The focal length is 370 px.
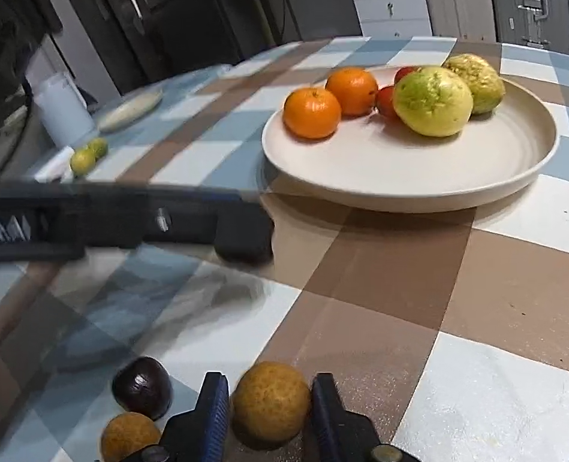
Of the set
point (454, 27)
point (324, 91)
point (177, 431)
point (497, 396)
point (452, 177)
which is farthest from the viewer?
point (454, 27)

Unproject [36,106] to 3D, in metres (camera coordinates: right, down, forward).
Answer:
(-0.737, -0.417, 0.893)

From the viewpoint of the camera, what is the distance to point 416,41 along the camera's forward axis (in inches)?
17.75

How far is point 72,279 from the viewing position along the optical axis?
240 mm

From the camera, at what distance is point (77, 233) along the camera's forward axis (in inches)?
3.54

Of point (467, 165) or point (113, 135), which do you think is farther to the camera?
point (113, 135)

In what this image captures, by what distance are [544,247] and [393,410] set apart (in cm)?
11.1

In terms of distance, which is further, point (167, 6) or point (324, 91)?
point (167, 6)

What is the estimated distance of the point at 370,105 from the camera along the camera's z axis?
27.3 centimetres

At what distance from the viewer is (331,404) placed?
0.096 meters

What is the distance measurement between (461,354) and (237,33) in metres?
2.180

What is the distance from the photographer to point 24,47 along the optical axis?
12.7 centimetres

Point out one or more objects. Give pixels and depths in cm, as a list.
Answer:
- small dish [131,112]: 87.1 cm
- dark fruit [142,388]: 12.9 cm
- white jug [65,109]: 93.6 cm
- small brown-yellow fruit [129,439]: 10.8 cm
- brown-yellow round fruit [271,403]: 10.3 cm

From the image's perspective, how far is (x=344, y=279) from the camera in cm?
16.8

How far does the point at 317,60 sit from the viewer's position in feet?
1.534

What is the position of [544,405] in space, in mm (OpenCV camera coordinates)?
(96, 57, 97)

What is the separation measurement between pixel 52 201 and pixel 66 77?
3.827 ft

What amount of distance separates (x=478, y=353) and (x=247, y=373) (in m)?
0.088
